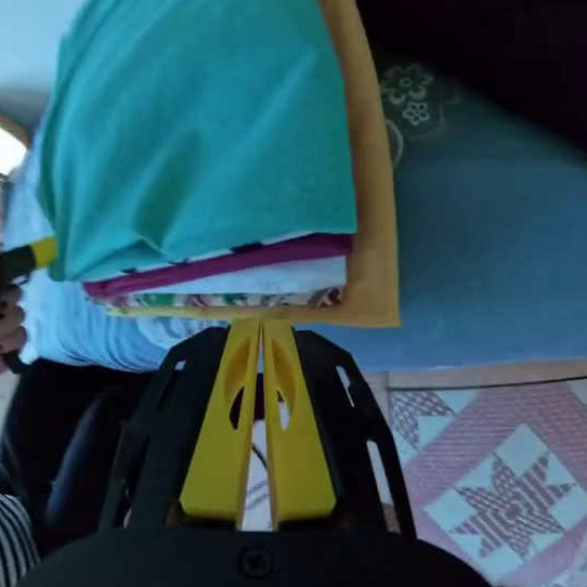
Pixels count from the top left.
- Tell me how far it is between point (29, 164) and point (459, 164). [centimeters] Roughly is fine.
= 151
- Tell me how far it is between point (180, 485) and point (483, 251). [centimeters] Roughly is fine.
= 16
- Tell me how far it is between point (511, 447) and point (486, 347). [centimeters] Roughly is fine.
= 64
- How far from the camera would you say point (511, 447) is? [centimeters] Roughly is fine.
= 54
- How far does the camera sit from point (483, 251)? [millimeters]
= 141
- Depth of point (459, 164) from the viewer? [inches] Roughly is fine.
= 6
